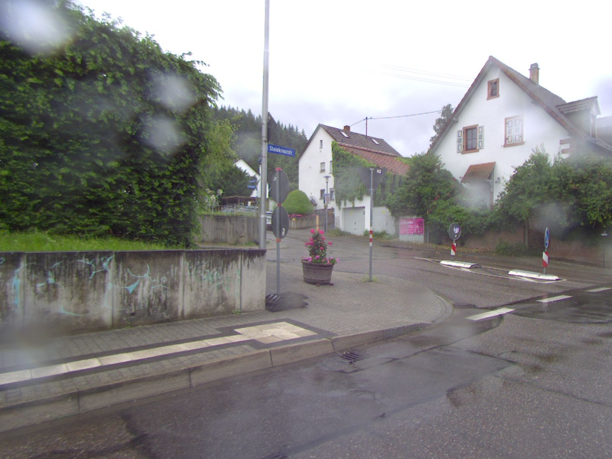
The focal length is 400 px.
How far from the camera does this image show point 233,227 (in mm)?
19131

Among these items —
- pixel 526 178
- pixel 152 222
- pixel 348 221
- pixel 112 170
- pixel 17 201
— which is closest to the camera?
pixel 17 201

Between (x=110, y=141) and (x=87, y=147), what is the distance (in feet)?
1.48

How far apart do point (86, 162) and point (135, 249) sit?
256cm

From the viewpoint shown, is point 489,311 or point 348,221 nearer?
point 489,311

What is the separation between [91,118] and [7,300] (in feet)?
12.5

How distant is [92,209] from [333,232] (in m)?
24.0

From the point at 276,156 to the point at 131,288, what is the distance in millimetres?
3454

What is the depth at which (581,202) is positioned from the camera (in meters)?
17.3

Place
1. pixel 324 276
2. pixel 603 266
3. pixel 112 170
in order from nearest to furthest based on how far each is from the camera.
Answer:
pixel 112 170 < pixel 324 276 < pixel 603 266

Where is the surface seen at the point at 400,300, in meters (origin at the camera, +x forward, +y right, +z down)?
(8.58, 2.06, 1.47)

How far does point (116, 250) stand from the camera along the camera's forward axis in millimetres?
5934

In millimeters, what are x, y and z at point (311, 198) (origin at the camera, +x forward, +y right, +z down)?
(42810, 639, -3225)

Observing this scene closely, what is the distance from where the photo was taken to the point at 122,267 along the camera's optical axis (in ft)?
19.4

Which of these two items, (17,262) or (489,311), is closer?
(17,262)

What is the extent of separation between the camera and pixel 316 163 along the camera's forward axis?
139 ft

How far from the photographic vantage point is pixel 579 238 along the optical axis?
18.7 meters

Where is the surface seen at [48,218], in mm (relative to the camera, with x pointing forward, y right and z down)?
(7364, -4495, -192)

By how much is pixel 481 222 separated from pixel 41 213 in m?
20.7

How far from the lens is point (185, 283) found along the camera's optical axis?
650cm

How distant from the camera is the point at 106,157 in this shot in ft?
25.4

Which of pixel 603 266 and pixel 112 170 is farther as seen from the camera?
pixel 603 266

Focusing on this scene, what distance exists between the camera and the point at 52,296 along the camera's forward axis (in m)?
5.42
